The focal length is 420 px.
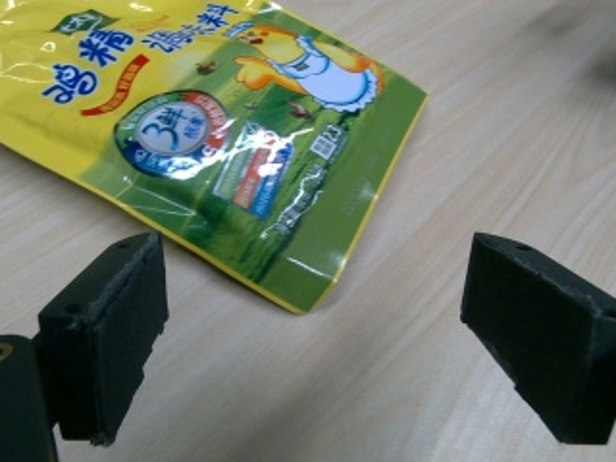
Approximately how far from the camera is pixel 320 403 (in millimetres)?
135

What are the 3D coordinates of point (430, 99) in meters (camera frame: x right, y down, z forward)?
(0.066, -0.071, 0.230)

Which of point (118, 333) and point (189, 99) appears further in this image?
point (189, 99)

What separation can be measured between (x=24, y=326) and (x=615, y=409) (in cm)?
15.4

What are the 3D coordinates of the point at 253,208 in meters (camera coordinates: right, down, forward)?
(-0.020, -0.008, 0.147)

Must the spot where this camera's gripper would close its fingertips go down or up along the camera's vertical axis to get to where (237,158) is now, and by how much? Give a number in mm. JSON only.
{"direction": "up", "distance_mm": 34}

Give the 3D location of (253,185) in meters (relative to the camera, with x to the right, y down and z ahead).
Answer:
(-0.020, -0.016, 0.150)

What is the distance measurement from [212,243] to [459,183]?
0.393ft

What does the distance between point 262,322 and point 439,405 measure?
65 mm

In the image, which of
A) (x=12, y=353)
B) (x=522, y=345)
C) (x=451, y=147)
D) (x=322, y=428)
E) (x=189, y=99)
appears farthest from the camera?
(x=451, y=147)

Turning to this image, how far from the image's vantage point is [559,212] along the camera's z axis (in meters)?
0.200

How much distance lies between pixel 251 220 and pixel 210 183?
2.0 centimetres

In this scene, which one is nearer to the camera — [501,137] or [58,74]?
[58,74]

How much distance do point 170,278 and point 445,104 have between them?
0.559ft

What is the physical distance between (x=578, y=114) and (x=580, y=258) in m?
0.104

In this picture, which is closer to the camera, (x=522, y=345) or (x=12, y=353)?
(x=12, y=353)

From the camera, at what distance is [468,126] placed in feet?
0.734

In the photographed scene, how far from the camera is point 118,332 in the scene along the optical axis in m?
0.068

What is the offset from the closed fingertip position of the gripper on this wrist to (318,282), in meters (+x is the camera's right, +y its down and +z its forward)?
(0.002, 0.010, 0.032)

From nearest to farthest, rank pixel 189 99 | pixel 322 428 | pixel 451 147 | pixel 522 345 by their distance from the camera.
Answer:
pixel 522 345
pixel 322 428
pixel 189 99
pixel 451 147

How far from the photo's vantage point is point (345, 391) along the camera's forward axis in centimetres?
13.9

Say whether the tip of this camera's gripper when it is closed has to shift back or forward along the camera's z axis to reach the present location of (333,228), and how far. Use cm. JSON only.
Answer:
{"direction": "forward", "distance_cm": 3.9}

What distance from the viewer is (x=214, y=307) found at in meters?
0.146

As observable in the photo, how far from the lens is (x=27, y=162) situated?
0.163 meters

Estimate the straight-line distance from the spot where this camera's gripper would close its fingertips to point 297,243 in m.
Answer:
0.034

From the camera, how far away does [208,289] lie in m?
0.149

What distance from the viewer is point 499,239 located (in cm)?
9.5
